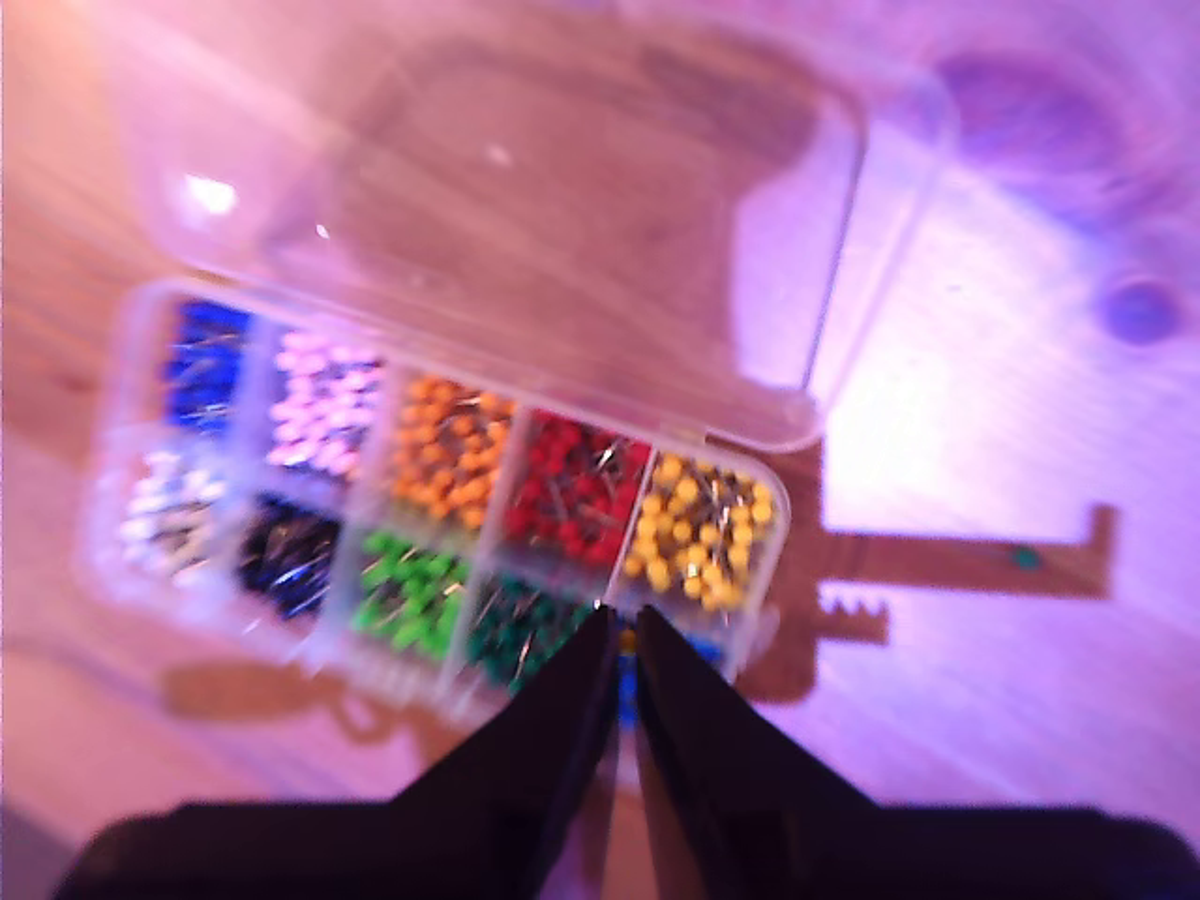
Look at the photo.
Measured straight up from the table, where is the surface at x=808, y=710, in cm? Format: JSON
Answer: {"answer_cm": 0.0}
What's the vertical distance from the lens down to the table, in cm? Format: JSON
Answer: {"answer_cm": 16.3}
